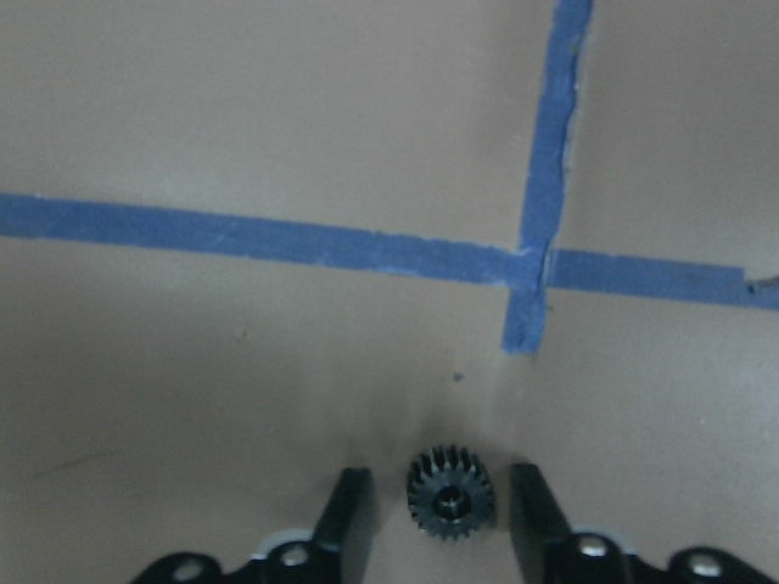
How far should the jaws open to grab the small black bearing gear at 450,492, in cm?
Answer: 2.1 cm.
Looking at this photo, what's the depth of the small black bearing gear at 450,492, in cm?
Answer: 14.6 cm.
